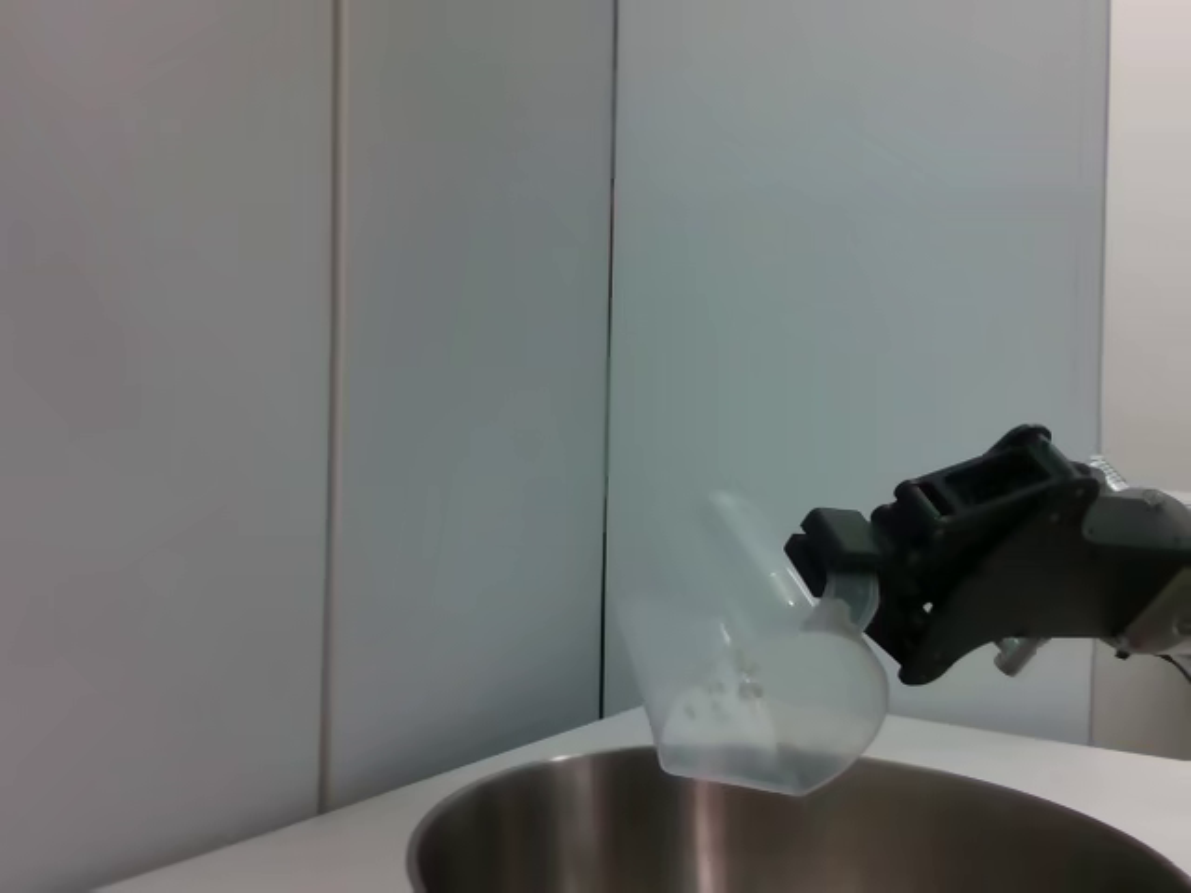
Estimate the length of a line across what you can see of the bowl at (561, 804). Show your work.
True span ≈ 20.1 cm
Opposite edges: (423, 819), (1095, 819)
Span in pixels = 1095 - 423 = 672 px
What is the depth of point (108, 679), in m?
0.52
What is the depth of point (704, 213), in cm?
93.1
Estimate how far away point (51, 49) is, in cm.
47.2
